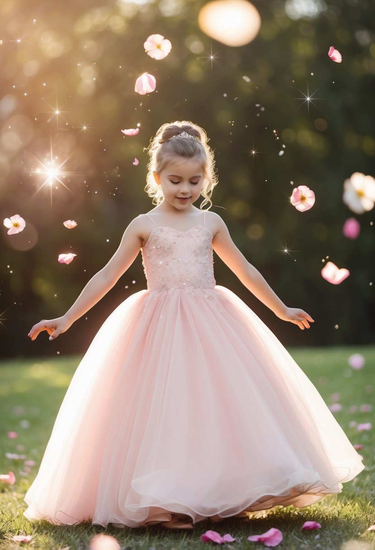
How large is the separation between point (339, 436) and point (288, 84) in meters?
10.2

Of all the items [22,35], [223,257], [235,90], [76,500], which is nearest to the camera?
[76,500]

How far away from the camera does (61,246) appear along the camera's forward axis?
11.7 m

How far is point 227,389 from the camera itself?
9.38 feet

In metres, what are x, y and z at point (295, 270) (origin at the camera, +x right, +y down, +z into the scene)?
(2.11, -0.08, 12.96)

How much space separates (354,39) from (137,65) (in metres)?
5.20

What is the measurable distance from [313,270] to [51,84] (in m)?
5.96

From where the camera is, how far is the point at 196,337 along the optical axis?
3.00 meters

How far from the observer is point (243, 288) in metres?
11.6

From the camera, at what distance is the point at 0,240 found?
35.8ft

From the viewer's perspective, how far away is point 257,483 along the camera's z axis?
265 centimetres

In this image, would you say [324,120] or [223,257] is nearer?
[223,257]

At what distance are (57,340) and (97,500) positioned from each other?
931 centimetres

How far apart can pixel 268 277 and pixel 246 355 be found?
392 inches

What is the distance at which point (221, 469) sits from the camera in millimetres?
2676

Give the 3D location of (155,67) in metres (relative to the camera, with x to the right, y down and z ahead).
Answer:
(-0.54, -3.53, 11.23)

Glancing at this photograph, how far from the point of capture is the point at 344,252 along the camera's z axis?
13.8 metres

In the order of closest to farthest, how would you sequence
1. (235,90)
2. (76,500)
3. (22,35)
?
1. (76,500)
2. (22,35)
3. (235,90)

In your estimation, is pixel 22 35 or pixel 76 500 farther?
pixel 22 35

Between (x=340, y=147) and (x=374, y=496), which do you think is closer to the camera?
(x=374, y=496)

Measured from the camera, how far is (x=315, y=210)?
1323cm

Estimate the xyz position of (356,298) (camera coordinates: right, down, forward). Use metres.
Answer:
(3.56, 0.49, 13.97)

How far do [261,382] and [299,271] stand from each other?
10185mm
